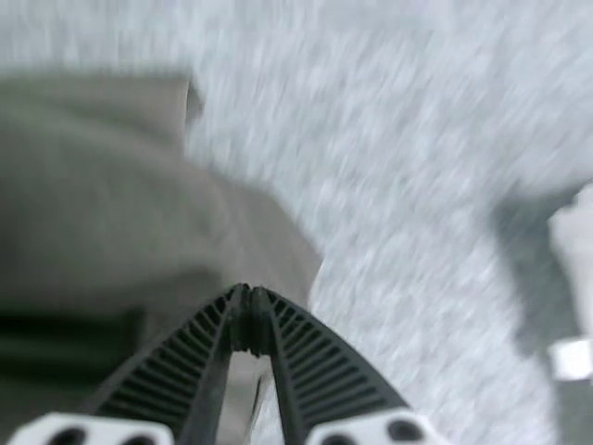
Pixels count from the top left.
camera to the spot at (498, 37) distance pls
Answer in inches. Approximately 7.9 in.
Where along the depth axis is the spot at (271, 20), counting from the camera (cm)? Somewhere near 18.5 cm.
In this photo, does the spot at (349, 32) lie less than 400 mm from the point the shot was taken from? yes
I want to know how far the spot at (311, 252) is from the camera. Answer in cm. 17.4 cm or so.
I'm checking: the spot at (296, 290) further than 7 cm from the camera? yes
